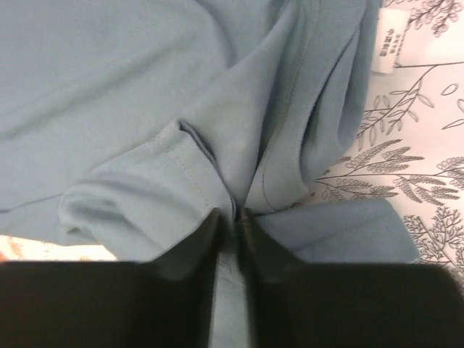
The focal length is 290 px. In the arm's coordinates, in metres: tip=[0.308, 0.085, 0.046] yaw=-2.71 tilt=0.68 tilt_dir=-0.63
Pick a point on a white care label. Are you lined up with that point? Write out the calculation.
White care label: at (392, 25)
Where the gripper would land, going straight down: (230, 212)
Offset right in the image ≈ 0.066 m
Offset up in the image ≈ 0.089 m
Image right, in the arm's axes = (cos(yaw), sin(yaw)) = (cos(-2.71), sin(-2.71)) = (-0.908, -0.418)
Image up, in the arm's axes = (-sin(yaw), cos(yaw)) = (0.418, -0.908)
Move = offset right × image right + offset up × image up = 0.066 × (-0.908, -0.418) + 0.089 × (0.418, -0.908) = (-0.023, -0.108) m
New position = tip + move = (0.308, 0.085) + (-0.023, -0.108) = (0.285, -0.023) m
Distance to move = √((-0.023)² + (-0.108)²) = 0.110 m
Lined up (within 0.02 m)? 0.110 ≥ 0.02, so no
